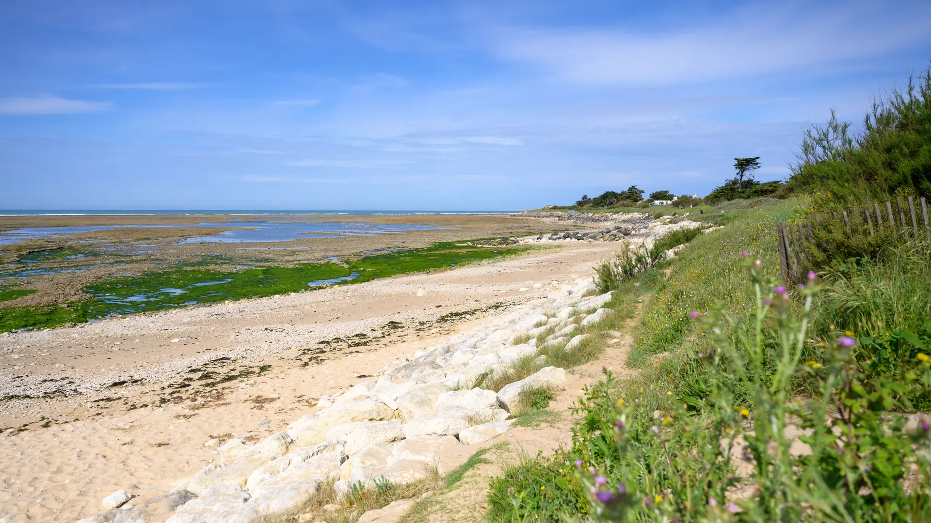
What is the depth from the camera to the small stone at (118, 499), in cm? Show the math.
Edges: (103, 507), (129, 492)
Physical size parallel to the image plane: about 33.4 cm
Size in pixels = sqrt((129 - 103)^2 + (507 - 492)^2) = 30 px
Focal length: about 490 px
Depth = focal length * physical size / size in pixels = 490 * 33.4 / 30 = 545.5 cm
